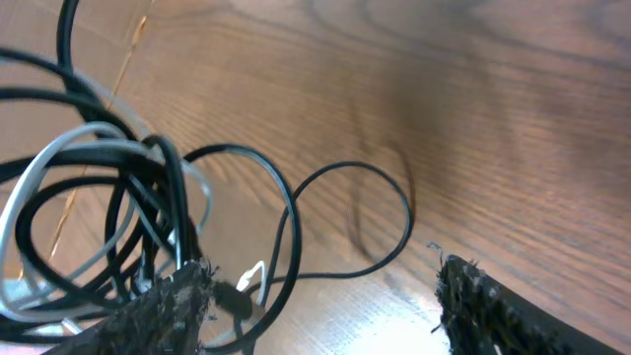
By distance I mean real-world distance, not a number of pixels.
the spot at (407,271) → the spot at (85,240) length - 0.69 meters.
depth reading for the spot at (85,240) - 0.66 meters.
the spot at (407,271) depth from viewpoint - 0.26 meters.
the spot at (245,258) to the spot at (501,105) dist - 0.30 meters.
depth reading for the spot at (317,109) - 0.35 meters.
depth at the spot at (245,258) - 0.37 meters.
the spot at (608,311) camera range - 0.18 meters.
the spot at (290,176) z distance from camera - 0.36 meters.
